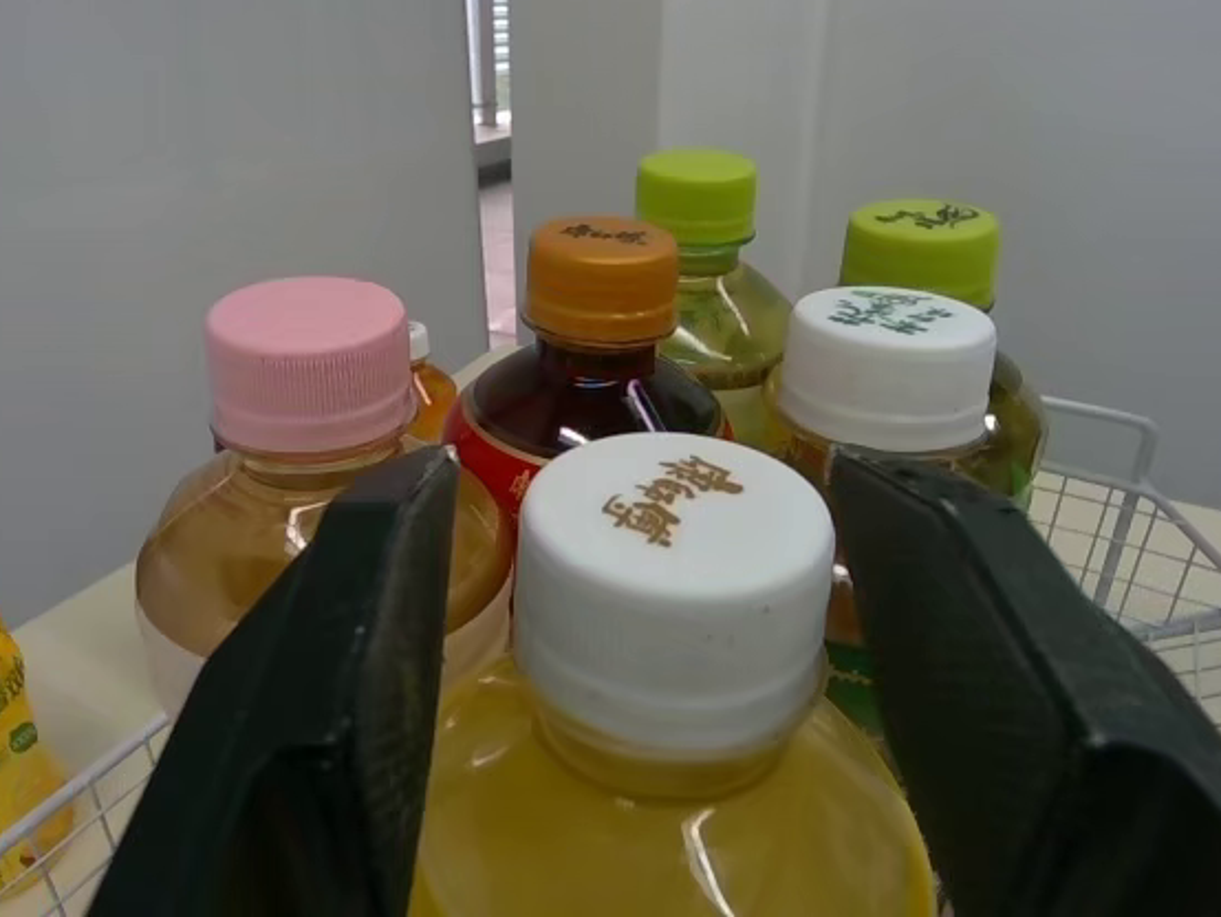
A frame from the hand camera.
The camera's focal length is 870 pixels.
[request] Laying a cloth over one half of the frame, right or left, which half leaves the pink-capped bottle at pixel (x=309, y=353) uncovered?
A. left
B. right
[reply] B. right
[request] If the pink-capped bottle at pixel (x=309, y=353) is nudged a bit to the left in the camera view, does the horizontal gap between it and the white cap at pixel (x=677, y=554) shrink?
A. no
B. yes
[reply] A. no
[request] First claim: the pink-capped bottle at pixel (x=309, y=353) is not nearer the camera than the white cap at pixel (x=677, y=554). Second claim: the white cap at pixel (x=677, y=554) is not nearer the camera than the pink-capped bottle at pixel (x=309, y=353). Which is accurate, the first claim or the second claim?
A. the second claim
B. the first claim
[reply] B. the first claim
